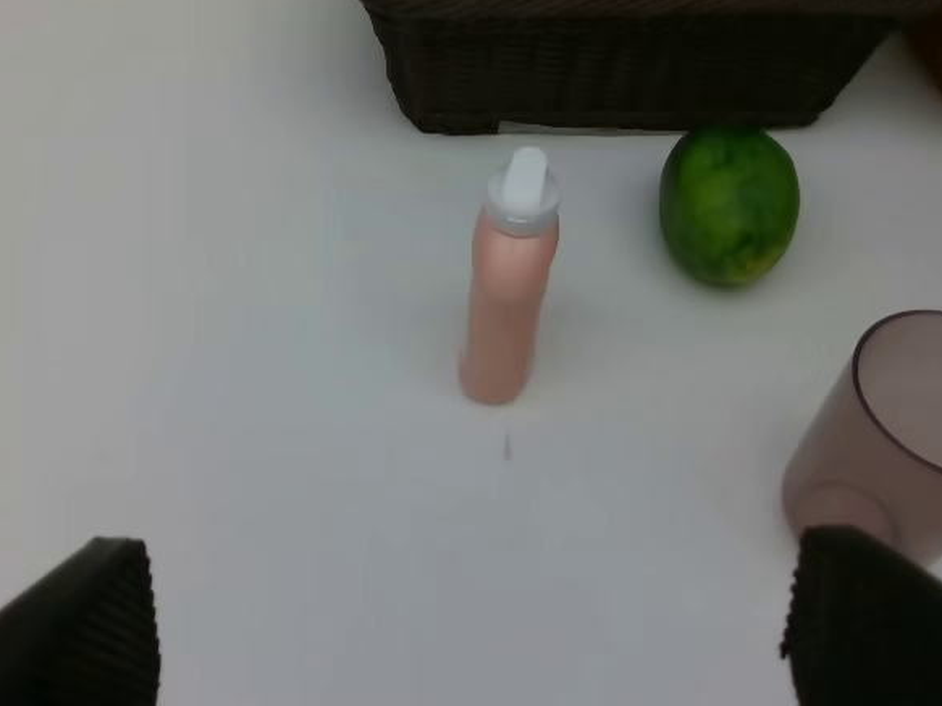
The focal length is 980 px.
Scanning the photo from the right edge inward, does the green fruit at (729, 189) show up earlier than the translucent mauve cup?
No.

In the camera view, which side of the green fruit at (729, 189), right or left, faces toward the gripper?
Left.

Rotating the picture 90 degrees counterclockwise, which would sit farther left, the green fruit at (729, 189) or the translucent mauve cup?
The green fruit.

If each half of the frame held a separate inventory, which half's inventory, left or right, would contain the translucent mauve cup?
Right.

